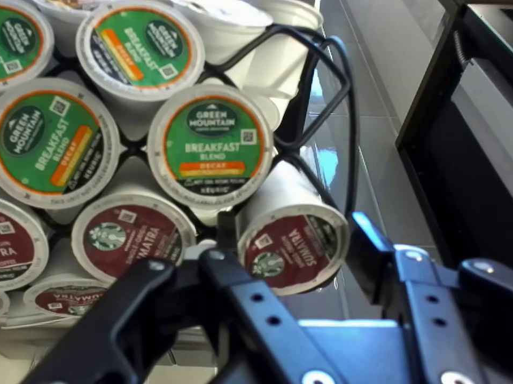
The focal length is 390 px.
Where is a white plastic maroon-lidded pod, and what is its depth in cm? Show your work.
Pixel: (294, 238)
Edge pixels: (248, 201), (337, 271)
Size in the image = √((337 − 248)² + (271 − 201)²) = 113 px
True size ≈ 4.7 cm
Distance from the camera = focal length × true size ÷ size in the image = 390 × 4.7 ÷ 113 = 16.2 cm
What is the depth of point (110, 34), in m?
0.151
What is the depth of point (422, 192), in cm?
74.7
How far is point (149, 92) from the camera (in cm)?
14.7
